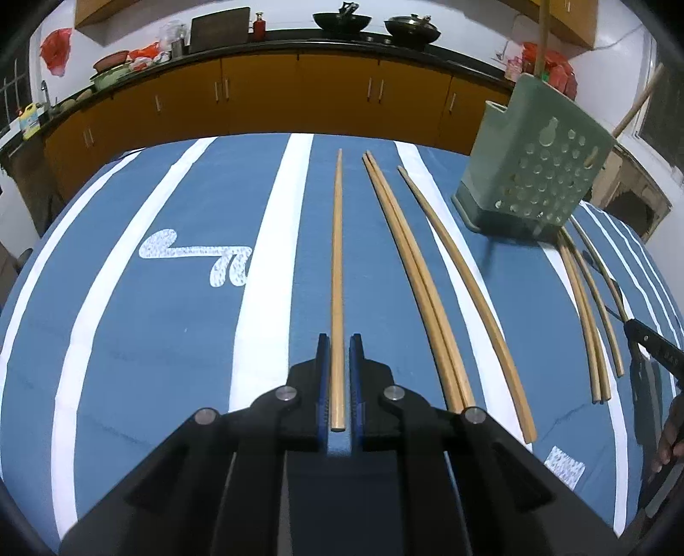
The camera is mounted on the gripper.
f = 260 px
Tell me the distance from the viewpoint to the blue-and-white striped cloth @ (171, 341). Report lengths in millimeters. It's 121 mm away.
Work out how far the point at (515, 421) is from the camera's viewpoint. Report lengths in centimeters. The camera is 10.8 cm from the point at (515, 421).
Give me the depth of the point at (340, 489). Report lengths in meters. Somewhere near 0.087 m.
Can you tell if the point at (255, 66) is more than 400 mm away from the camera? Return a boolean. True
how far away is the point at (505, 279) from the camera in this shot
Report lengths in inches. Somewhere near 6.9 in.
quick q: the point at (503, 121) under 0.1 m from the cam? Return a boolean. False
